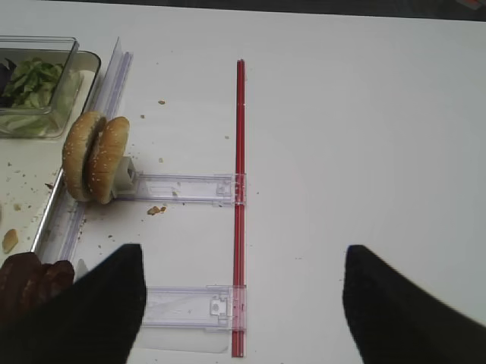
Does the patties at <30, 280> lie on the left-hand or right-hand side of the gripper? left
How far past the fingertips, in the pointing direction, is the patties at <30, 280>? 128mm
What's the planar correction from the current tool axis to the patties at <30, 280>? 157mm left, 102mm down
